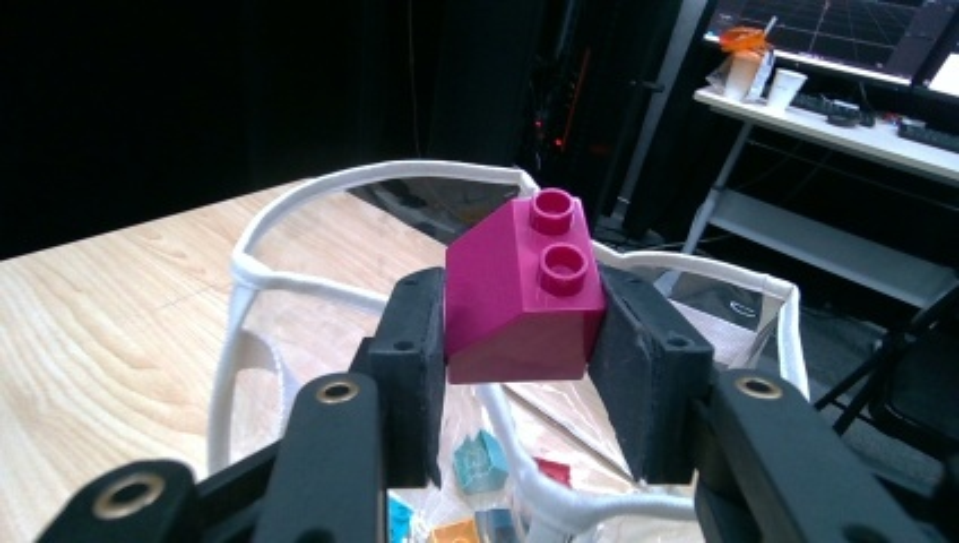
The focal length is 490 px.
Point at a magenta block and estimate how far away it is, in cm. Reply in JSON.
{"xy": [523, 288], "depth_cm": 8.7}
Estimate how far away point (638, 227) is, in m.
2.05
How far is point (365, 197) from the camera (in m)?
0.31
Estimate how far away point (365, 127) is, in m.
1.59
